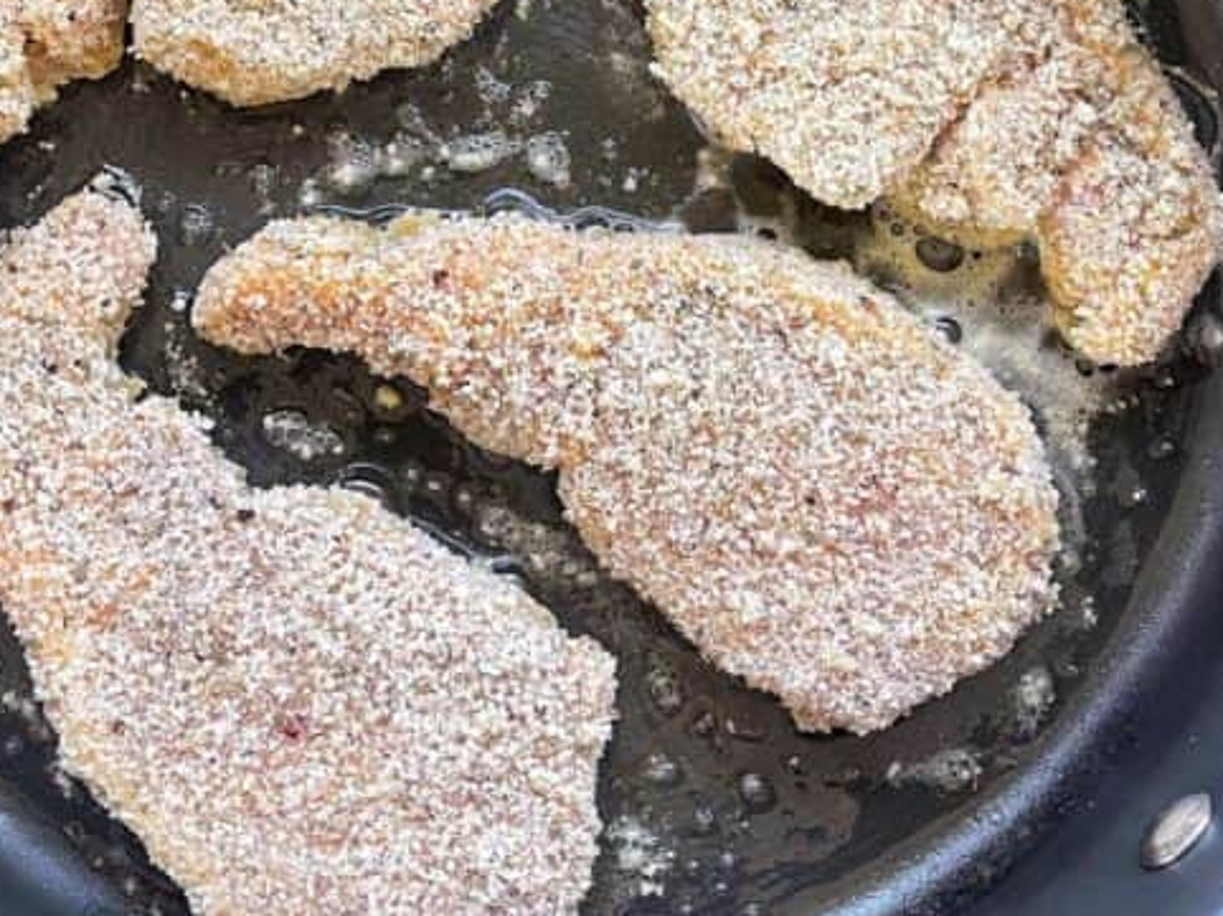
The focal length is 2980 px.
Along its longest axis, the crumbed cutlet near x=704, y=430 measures 15.0 cm.
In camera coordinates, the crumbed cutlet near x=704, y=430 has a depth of 51.1 cm.
